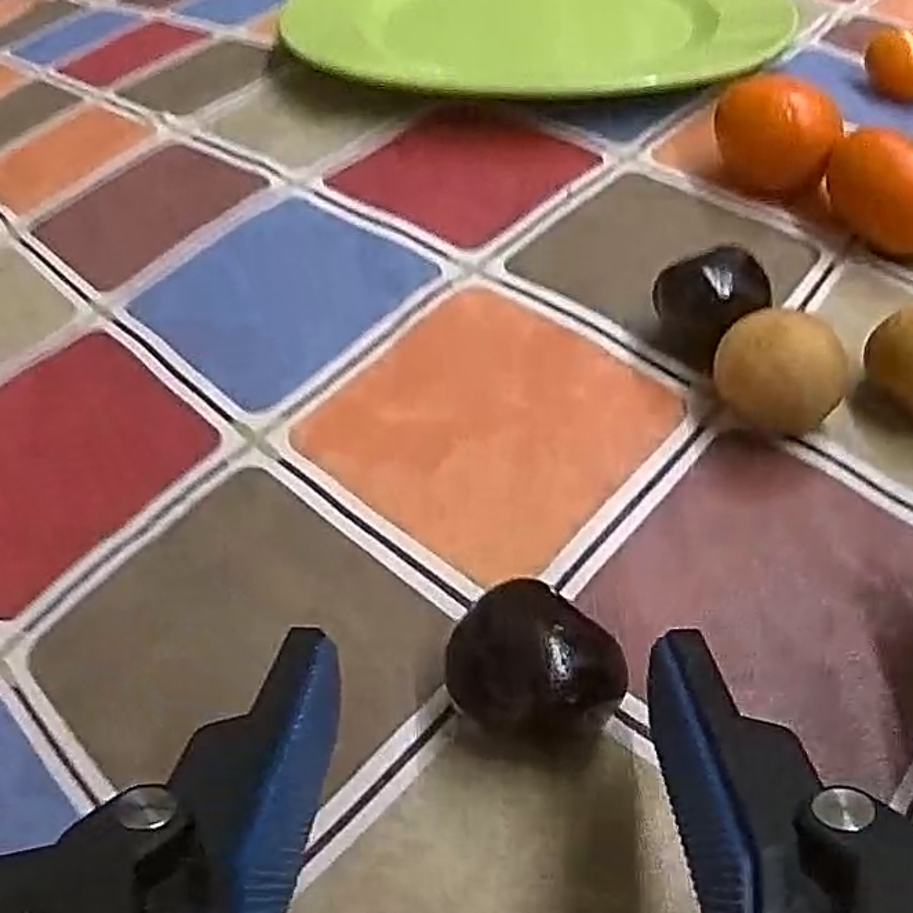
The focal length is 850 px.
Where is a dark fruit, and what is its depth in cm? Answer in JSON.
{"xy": [528, 664], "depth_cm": 12.6}
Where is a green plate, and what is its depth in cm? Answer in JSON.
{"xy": [505, 10], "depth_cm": 35.0}
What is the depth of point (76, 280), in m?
0.234
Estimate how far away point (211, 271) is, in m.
0.231
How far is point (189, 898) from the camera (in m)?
0.068
